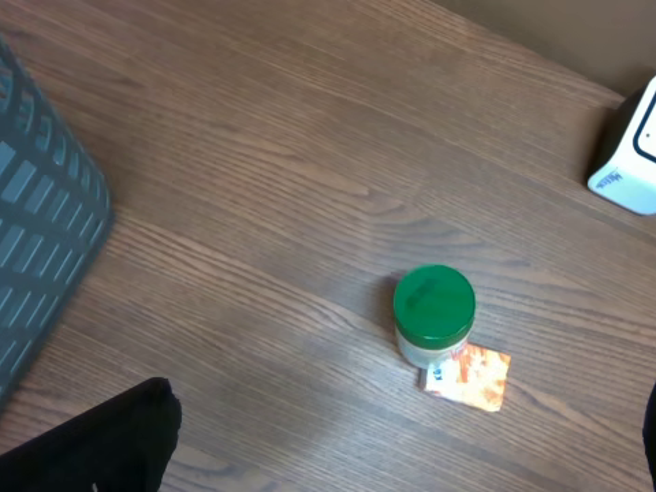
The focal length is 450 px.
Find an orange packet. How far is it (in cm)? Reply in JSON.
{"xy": [465, 380], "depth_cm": 40.4}
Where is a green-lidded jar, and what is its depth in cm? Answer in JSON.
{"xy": [435, 295], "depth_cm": 35.5}
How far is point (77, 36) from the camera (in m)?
0.446
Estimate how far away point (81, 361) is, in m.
0.379
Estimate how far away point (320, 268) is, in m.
0.432
